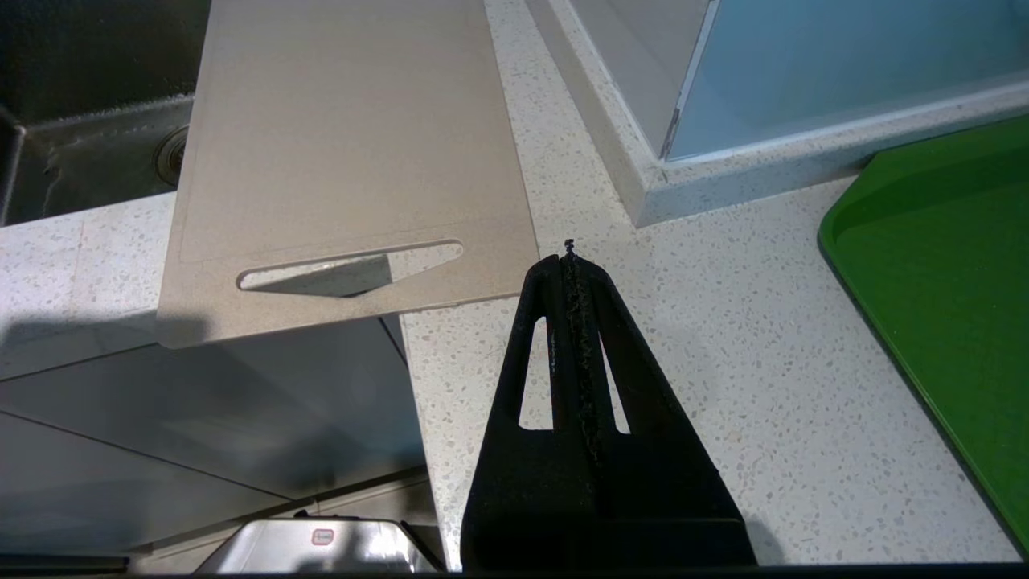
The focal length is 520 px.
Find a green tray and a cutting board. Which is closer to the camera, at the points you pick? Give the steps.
Green tray: pixel (923, 232), depth ≈ 35.3 cm
Cutting board: pixel (351, 159), depth ≈ 41.0 cm
Compare the depths: 35.3 < 41.0
Answer: green tray
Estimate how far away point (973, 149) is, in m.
0.351
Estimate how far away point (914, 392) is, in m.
0.290
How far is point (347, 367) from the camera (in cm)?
43.8
